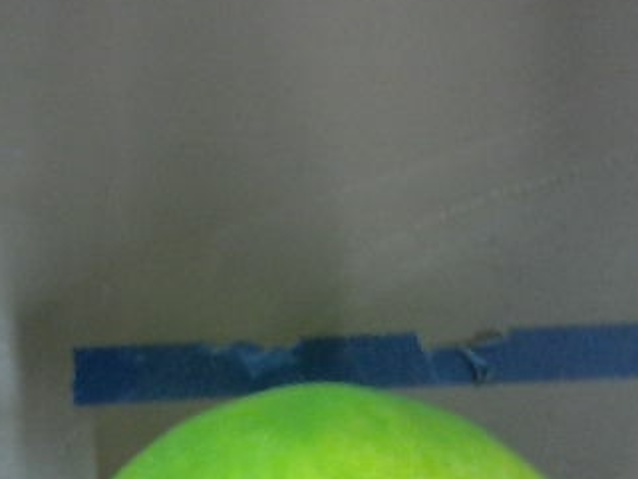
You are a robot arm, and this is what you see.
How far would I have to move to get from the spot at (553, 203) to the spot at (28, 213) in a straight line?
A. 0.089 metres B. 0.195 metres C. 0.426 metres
A
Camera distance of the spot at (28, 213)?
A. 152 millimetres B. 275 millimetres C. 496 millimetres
A
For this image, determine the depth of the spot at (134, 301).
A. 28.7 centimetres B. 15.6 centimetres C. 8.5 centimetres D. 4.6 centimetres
B
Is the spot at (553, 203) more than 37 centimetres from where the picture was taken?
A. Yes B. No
B
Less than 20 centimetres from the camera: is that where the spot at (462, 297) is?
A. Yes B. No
A
